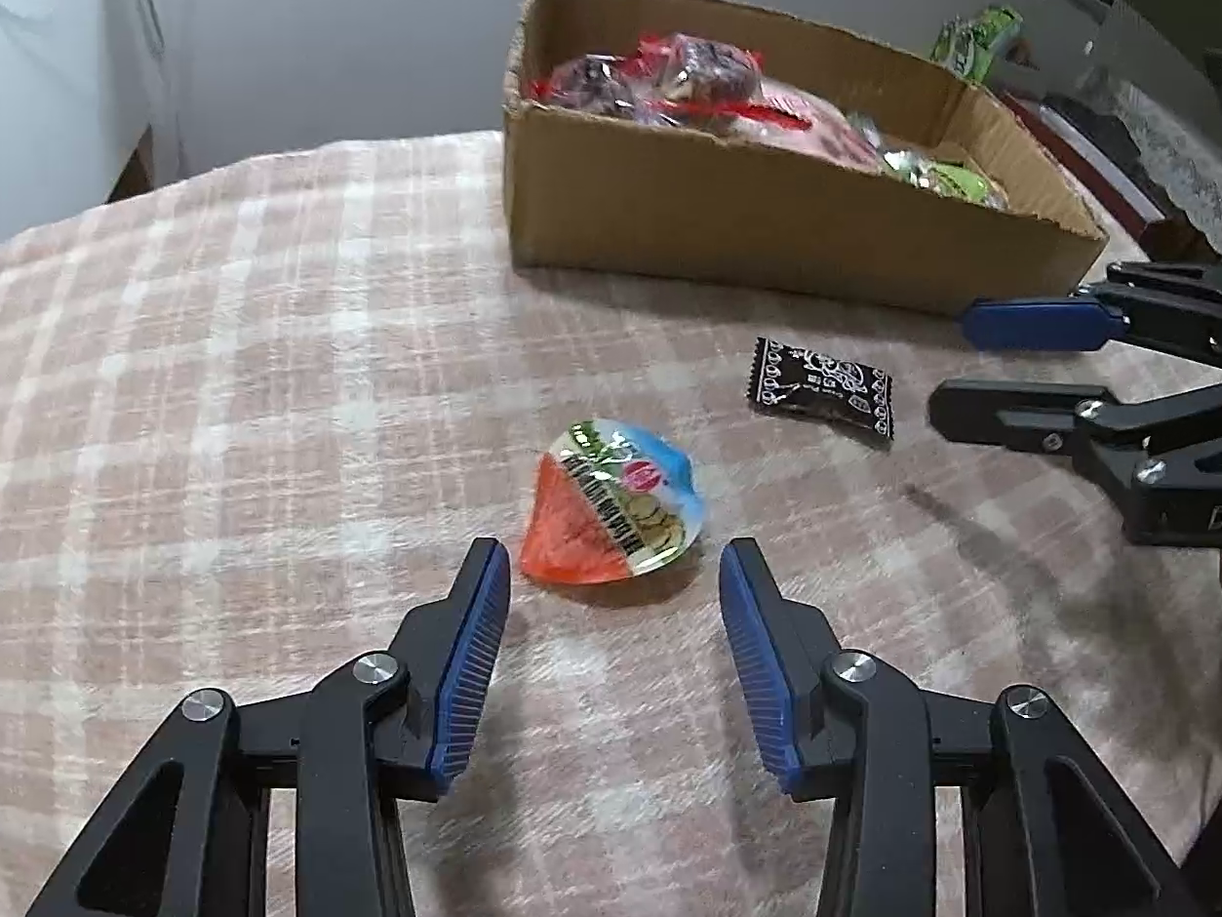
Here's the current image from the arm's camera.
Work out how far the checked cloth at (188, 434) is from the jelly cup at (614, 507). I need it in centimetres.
Approx. 13.1cm
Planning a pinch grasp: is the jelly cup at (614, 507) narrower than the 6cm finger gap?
Yes
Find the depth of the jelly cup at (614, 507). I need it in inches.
Approx. 5.5in
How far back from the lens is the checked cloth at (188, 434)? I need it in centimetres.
Approx. 15.0cm
